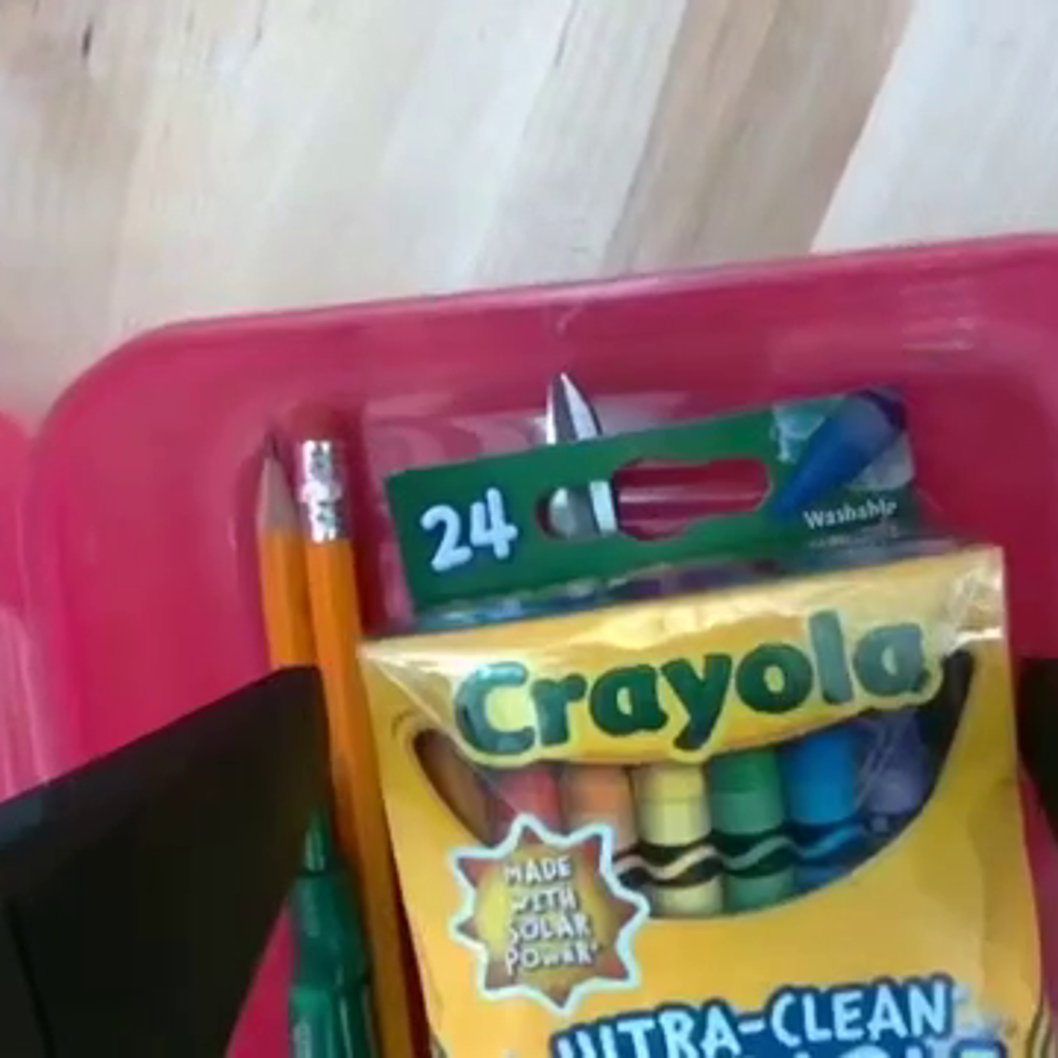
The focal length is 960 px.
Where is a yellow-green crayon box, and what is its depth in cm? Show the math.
Location: (697, 774)
Edge pixels: (398, 867), (1017, 799)
Size in the image = √((1017 - 398)² + (867 - 799)²) = 623 px
Real size ≈ 6.8 cm
Depth = focal length × real size / size in the image = 960 × 6.8 / 623 = 10.5 cm
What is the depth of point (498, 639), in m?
0.103
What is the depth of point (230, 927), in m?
0.085
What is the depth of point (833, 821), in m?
0.101
